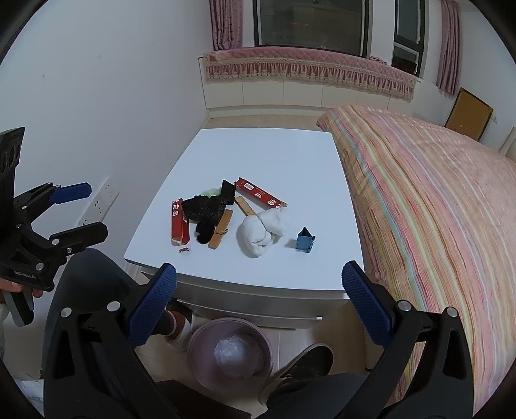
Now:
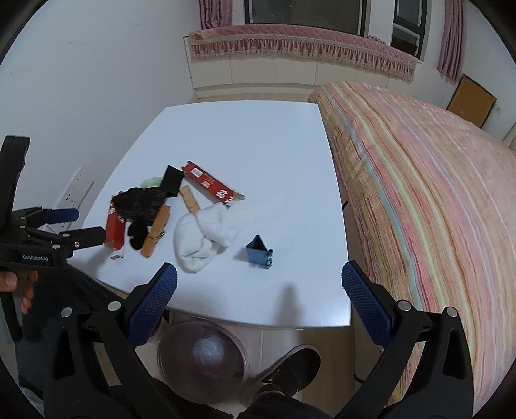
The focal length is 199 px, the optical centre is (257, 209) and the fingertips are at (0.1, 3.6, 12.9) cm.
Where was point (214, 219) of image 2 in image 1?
[273, 218]
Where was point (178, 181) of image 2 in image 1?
[232, 192]
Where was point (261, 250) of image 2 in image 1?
[308, 236]
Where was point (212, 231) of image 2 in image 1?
[273, 225]
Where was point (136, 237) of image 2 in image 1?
[203, 233]
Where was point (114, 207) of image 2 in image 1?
[178, 210]
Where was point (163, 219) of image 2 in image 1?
[226, 220]
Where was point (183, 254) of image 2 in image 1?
[254, 242]
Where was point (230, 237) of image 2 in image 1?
[285, 230]
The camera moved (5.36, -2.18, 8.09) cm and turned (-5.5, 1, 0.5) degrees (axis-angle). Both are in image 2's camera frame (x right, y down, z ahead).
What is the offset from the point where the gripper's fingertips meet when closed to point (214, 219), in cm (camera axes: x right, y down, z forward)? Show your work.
Same point in image 1: (273, 218)
Lens distortion: small
Corrected for the turn = (273, 218) rotated by (5.5, -1, -0.5) degrees = (270, 199)
Parallax in x = 270 - 214 = 56 px
Pixels from centre = 270 - 257 = 13 px
Depth = (focal length · move right - pixels from centre · move ahead) / parallax = (199 · 5.36 - 13 · 8.09) / 56 = (1066.64 - 105.17) / 56 = 961.47 / 56 = 17.2 cm
Right of the camera = (x - centre x) · depth / focal length = (214 - 257) · 17.2 / 199 = -3.7 cm
Down from the camera = (y - centre y) · depth / focal length = (219 - 209) · 17.2 / 199 = 0.9 cm
Offset = (right, down, depth) - fingertips = (-3.7, 0.9, 17.2) - (0.1, 3.6, 12.9) = (-3.8, -2.7, 4.3) cm
Would the fingertips close on that exact spot? no
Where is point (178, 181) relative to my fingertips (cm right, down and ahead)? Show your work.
Same point in image 1: (232, 192)
Lens distortion: too large to triangulate
Depth ≈ 23.3 cm
Right of the camera ≈ -9.9 cm
Down from the camera ≈ -3.5 cm
Offset = (right, down, depth) - fingertips = (-9.9, -3.5, 23.3) - (0.1, 3.6, 12.9) = (-10.0, -7.1, 10.4) cm
Would the fingertips close on that exact spot? no
